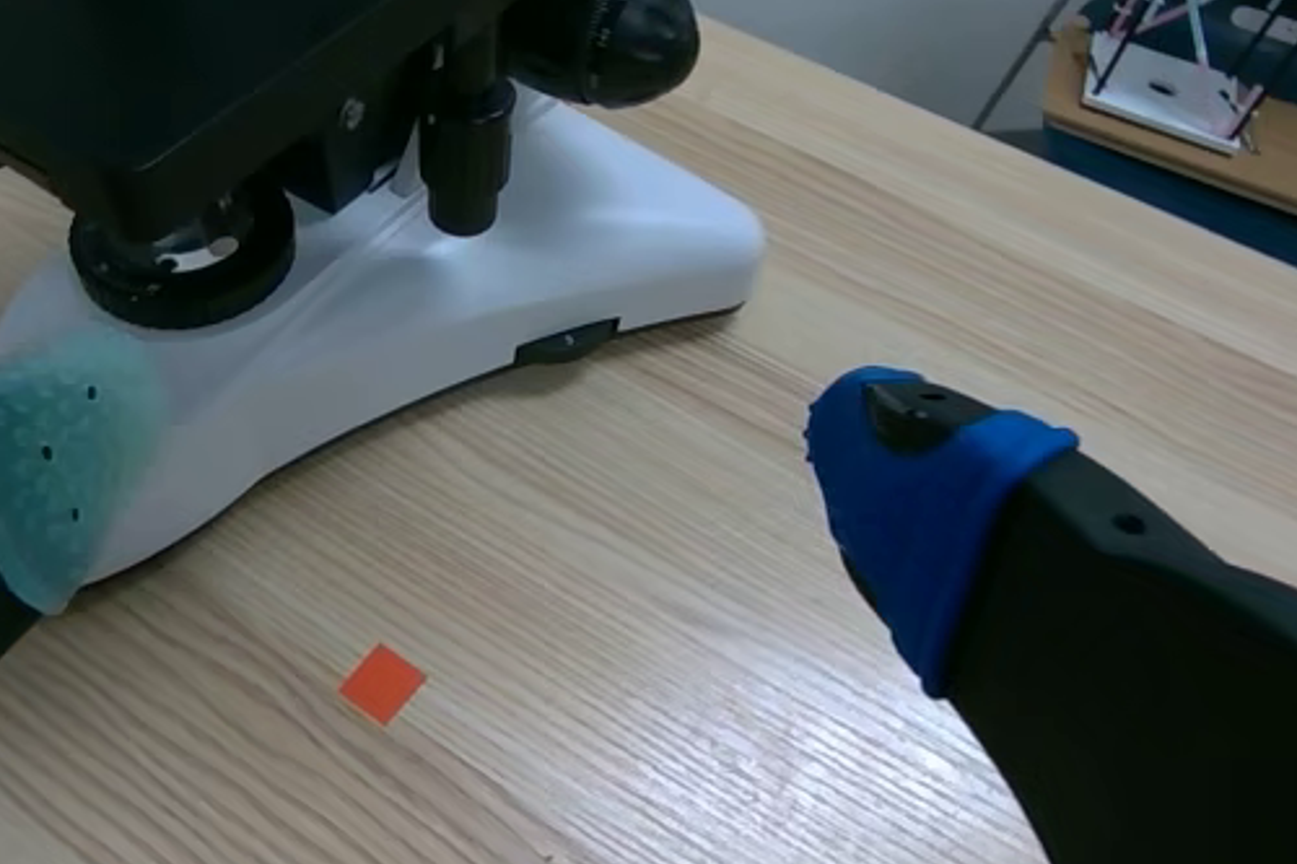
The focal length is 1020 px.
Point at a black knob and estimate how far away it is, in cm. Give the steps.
Location: (623, 45)
Endpoints: (508, 62), (697, 15)
Apparent size = √((697 - 508)² + (62 - 15)²) = 195 px
True size ≈ 5.9 cm
Depth = focal length · true size / apparent size = 1020 · 5.9 / 195 = 30.9 cm
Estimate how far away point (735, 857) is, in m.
0.294
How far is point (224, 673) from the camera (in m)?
0.311
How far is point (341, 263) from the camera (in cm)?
32.6
